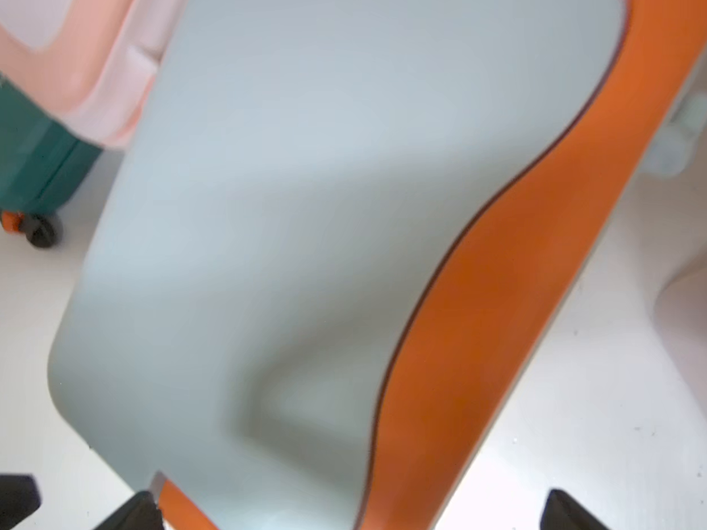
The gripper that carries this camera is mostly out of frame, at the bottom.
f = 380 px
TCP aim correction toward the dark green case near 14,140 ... left: 0.27 m / up: 0.06 m
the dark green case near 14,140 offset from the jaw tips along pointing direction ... 0.26 m
